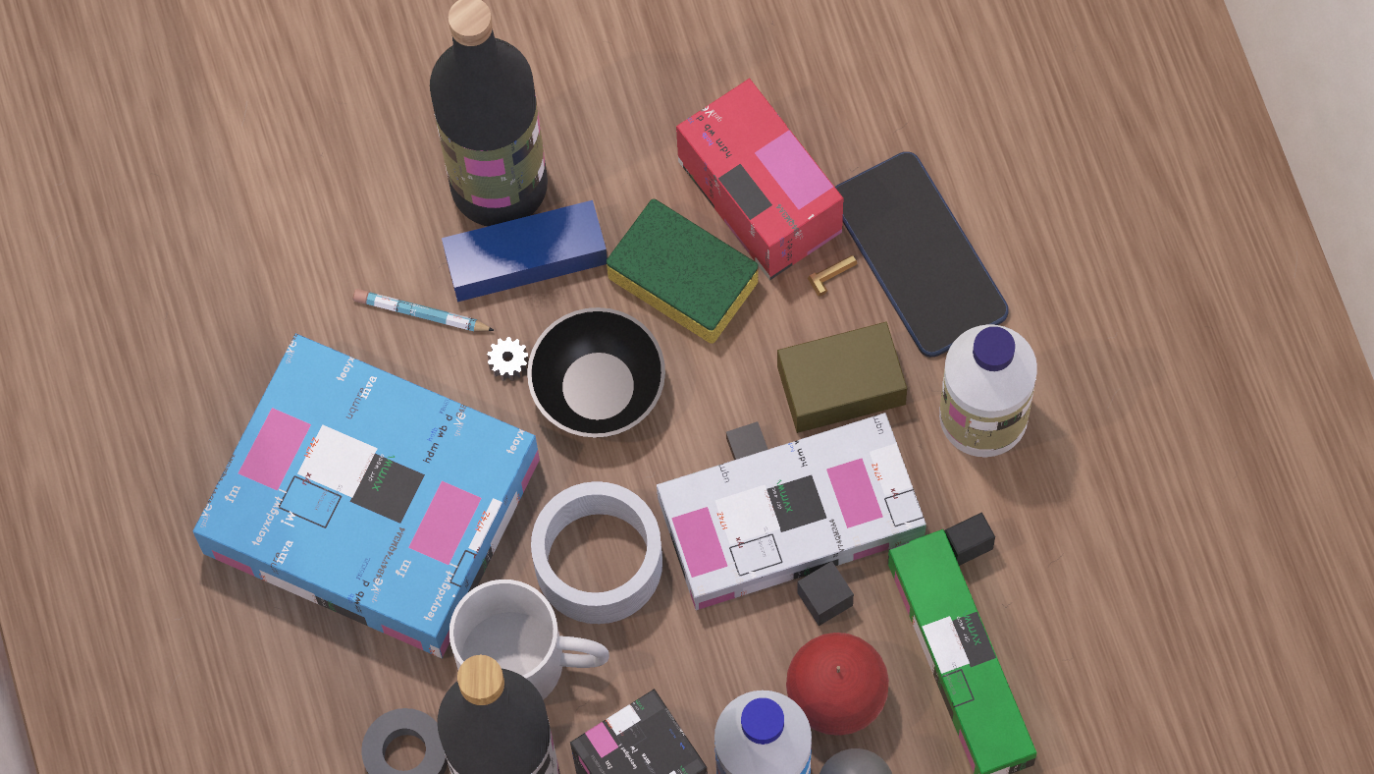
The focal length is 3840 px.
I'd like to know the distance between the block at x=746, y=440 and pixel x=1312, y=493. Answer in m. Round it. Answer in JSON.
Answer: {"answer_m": 0.4}
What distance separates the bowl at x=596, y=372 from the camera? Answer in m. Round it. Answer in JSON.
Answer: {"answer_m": 2.9}
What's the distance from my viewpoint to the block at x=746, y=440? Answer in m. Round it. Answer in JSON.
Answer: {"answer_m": 2.9}
